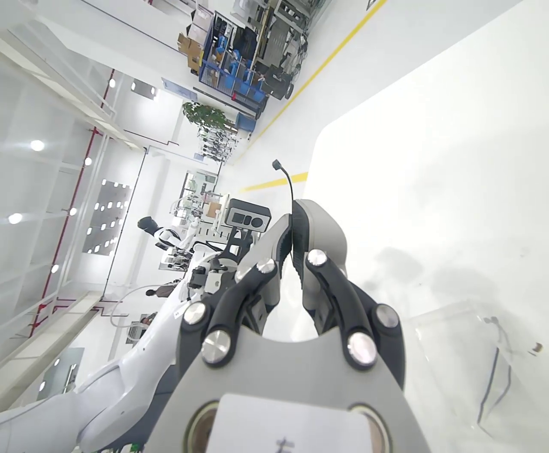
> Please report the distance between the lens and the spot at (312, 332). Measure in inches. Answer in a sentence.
Seen from the camera, the spot at (312, 332) lies at a depth of 15.5 inches.
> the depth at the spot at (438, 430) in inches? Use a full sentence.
The distance between the camera and the spot at (438, 430) comes out to 7.6 inches.
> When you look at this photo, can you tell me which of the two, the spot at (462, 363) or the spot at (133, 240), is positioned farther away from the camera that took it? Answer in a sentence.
Depth comparison of the spot at (462, 363) and the spot at (133, 240): the farther is the spot at (133, 240).
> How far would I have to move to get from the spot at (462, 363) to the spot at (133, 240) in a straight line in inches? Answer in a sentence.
distance from the spot at (462, 363) to the spot at (133, 240) is roughly 295.9 inches
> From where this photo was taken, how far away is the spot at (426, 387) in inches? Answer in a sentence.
The spot at (426, 387) appears at a camera distance of 8.4 inches.
